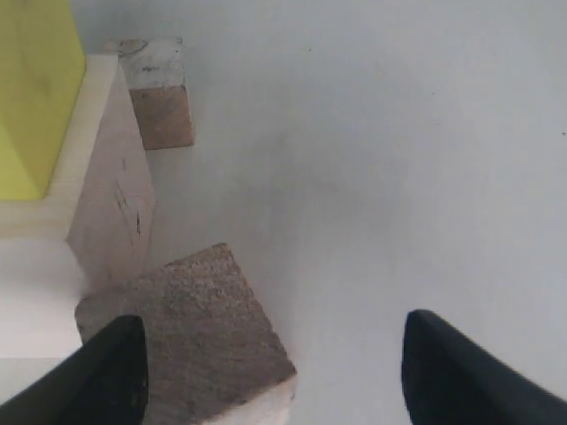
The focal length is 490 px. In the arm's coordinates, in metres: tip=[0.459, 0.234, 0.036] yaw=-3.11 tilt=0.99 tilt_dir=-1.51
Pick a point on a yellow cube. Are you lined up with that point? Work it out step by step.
Yellow cube: pixel (16, 58)
Going straight down, the gripper lands at: (275, 374)
Error right in the picture ≈ -0.062 m
Error up in the picture ≈ 0.056 m
Picture right, in the arm's axes = (cos(yaw), sin(yaw)) = (cos(-3.11), sin(-3.11)) = (-1.000, -0.032)
Picture up, in the arm's axes = (-sin(yaw), cos(yaw)) = (0.032, -1.000)
Move = error right · picture right + error up · picture up = -0.062 · (-1.000, -0.032) + 0.056 · (0.032, -1.000) = (0.064, -0.054) m
Target = tip + move = (0.459, 0.234) + (0.064, -0.054) = (0.523, 0.180) m
Length of the move = √(0.064² + (-0.054)²) = 0.084 m
Lined up (within 0.02 m)? 0.084 ≥ 0.02, so no
